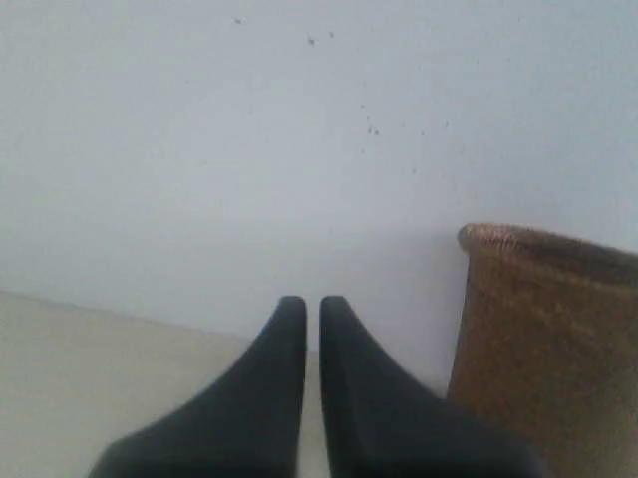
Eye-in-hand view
**distance camera the spot at pixel 209,229**
Approx. 66 cm

**How far back from the lens is the spot at pixel 537,120?**
Approx. 63 cm

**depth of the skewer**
Not found

